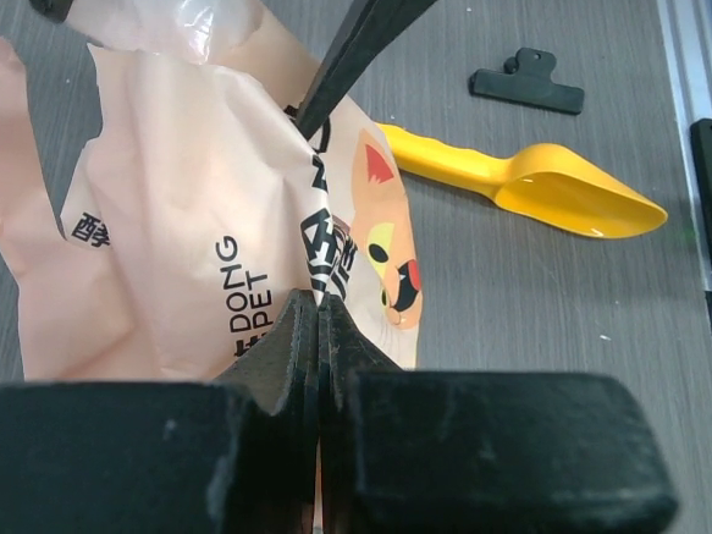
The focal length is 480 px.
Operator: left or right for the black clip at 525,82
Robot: Right.
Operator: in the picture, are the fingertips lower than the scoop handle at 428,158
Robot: Yes.
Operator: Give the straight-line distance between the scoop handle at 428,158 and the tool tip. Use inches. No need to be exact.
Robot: 9 in.
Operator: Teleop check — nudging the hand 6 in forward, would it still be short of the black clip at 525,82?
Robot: Yes.
